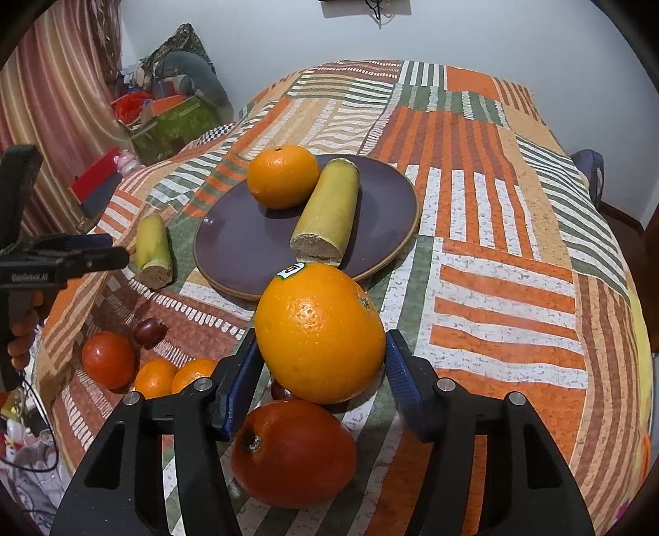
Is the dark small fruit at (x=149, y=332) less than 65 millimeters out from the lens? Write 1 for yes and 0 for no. 0
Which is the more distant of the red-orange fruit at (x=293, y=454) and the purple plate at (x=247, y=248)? the purple plate
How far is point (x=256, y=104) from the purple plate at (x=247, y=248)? about 491 millimeters
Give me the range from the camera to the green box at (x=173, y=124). about 1070 millimeters
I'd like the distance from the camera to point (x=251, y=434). about 76 millimeters
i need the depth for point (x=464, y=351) about 115 millimeters
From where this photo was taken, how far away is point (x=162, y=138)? about 1083 millimeters
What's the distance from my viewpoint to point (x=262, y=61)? about 1018 millimeters
